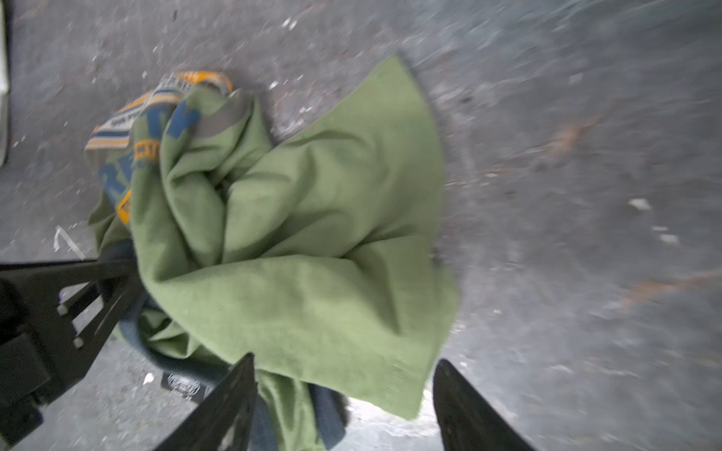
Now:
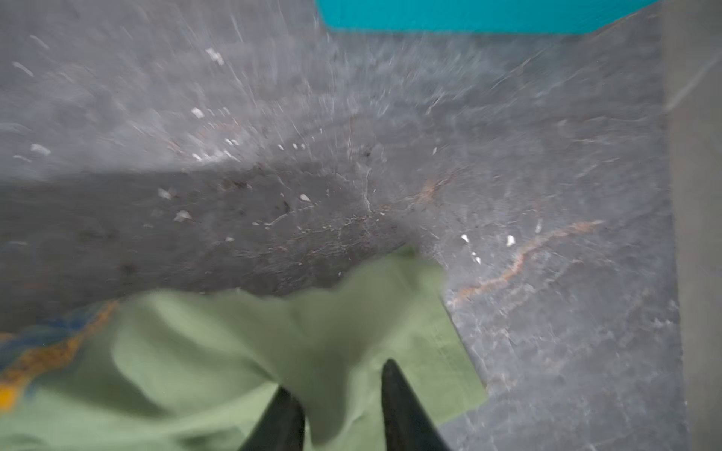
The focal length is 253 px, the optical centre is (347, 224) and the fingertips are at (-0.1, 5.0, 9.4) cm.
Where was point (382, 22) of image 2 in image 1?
out of view
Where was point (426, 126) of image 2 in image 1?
[557, 47]
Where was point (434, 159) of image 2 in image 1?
[574, 91]
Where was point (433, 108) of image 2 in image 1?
[570, 19]
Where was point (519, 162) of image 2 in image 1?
out of view
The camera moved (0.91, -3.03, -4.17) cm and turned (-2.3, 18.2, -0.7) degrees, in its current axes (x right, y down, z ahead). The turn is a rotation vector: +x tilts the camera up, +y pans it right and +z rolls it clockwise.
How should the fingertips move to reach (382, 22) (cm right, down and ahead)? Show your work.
Match in image 1: out of view, so can't triangulate
Depth ≈ 22.8 cm
Right of the camera ≈ 3.2 cm
Down from the camera ≈ -17.1 cm
From the fingertips = (right, down, depth) − fingertips = (3.2, -17.1, 22.8) − (-0.1, 5.0, 9.4) = (3.3, -22.1, 13.4) cm
Between the fingers? no
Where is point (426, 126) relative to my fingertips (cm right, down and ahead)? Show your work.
Match in image 1: (557, 47)
Lens distortion: small
Without the rotation = (557, 47) rotated by (2.3, -18.2, 0.7) degrees = (452, 67)
Parallax in y = 67 − 126 = -59 px
Pixels from centre = 67 − 224 = -157 px
Depth = (focal length × move down − pixels from centre × move ahead) ÷ parallax = (253 × (-3.03) − (-157) × (-4.17)) ÷ (-59) = (-766.59 − 654.69) ÷ (-59) = -1421.28 ÷ (-59) = 24.1 cm
Right of the camera ≈ 7.5 cm
Down from the camera ≈ -8.8 cm
From the fingertips = (right, down, depth) − fingertips = (7.5, -8.8, 24.1) − (-0.1, 5.0, 9.4) = (7.6, -13.8, 14.7) cm
Between the fingers? no
